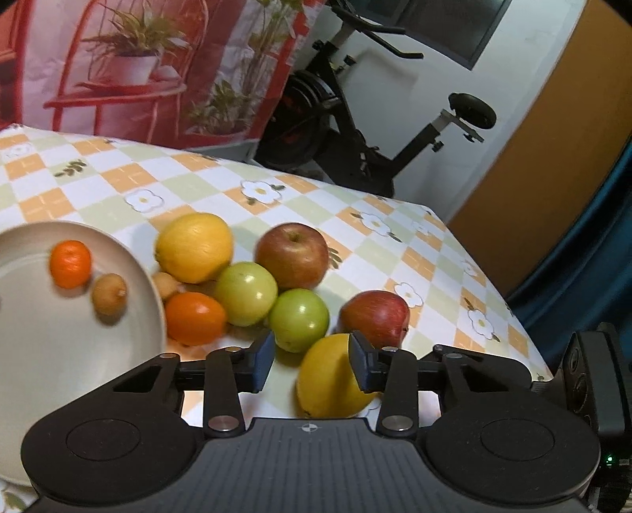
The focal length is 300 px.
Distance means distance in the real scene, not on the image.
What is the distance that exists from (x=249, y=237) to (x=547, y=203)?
2.775 ft

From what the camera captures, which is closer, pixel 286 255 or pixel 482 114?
pixel 286 255

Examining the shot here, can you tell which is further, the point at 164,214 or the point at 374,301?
the point at 164,214

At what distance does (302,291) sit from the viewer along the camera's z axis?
0.718 ft

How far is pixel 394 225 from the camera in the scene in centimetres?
47.0

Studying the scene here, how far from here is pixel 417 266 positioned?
0.405 meters

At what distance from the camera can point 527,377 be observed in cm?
15.8

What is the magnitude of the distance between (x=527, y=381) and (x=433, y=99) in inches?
54.50

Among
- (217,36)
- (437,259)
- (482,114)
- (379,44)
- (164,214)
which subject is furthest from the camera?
(379,44)

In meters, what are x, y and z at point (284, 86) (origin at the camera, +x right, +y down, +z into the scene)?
(-0.108, -0.775, 1.104)

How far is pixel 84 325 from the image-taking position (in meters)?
0.156

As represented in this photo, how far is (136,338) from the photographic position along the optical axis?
6.58 inches

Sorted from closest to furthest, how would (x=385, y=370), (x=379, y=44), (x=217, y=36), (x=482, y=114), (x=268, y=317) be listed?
(x=385, y=370) < (x=268, y=317) < (x=217, y=36) < (x=482, y=114) < (x=379, y=44)

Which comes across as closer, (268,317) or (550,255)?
(268,317)

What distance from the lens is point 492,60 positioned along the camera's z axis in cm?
91.7

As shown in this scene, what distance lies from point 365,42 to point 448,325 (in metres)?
1.472

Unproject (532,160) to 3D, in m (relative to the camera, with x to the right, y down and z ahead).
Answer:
(0.636, -0.302, 0.629)

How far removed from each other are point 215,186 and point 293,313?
219 mm

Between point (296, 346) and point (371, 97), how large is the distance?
1443 mm

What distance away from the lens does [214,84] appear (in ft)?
2.690

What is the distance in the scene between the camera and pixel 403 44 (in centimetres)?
108.7

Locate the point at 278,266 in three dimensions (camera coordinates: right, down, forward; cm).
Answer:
(-2.4, 0.0, 22.5)

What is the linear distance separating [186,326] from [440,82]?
4.784 feet
